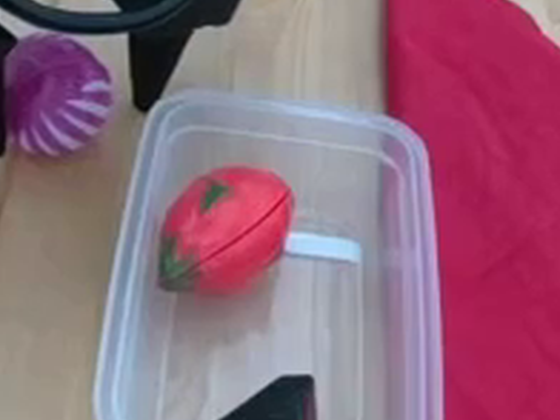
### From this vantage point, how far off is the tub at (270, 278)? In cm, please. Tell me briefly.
Close to 41.4 cm.

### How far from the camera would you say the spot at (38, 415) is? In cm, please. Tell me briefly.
Maybe 36.2 cm.

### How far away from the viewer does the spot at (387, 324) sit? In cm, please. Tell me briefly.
Approximately 40.7 cm.

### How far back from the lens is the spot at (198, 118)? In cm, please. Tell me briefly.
Around 40.6 cm.

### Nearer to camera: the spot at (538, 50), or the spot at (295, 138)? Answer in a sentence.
The spot at (295, 138) is closest.

